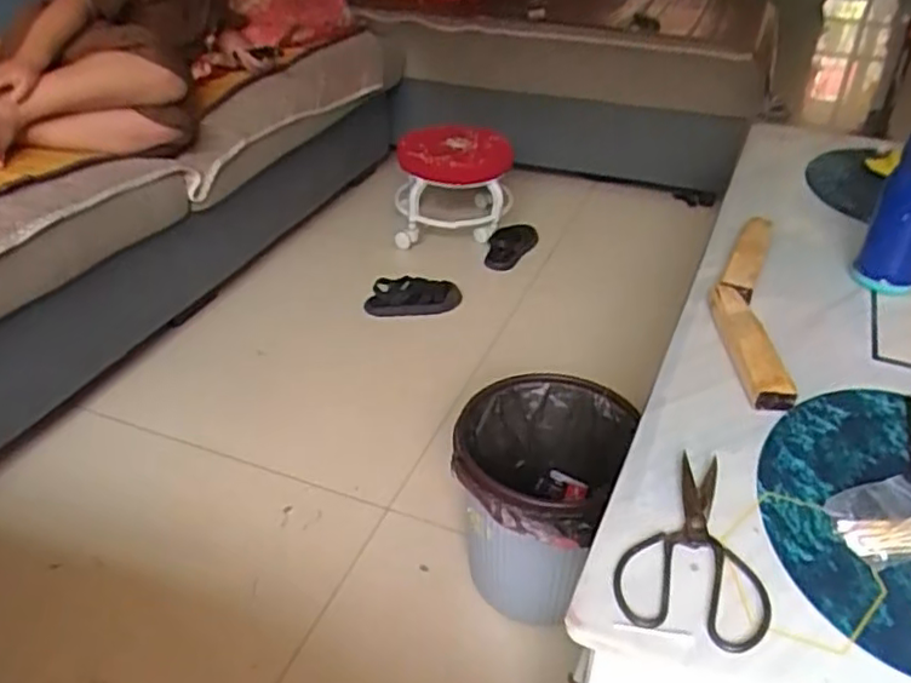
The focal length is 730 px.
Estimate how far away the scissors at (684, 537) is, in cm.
61.7
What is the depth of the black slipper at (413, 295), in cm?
160.1
